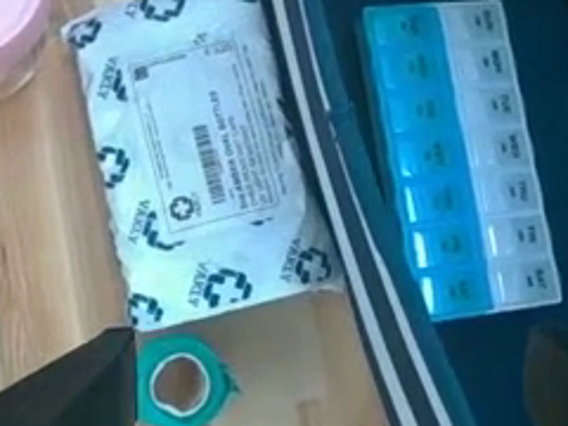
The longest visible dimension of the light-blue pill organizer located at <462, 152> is 19 cm.
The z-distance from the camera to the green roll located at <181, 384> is 38 cm.
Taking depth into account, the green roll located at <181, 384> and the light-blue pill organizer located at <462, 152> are 21 cm apart.
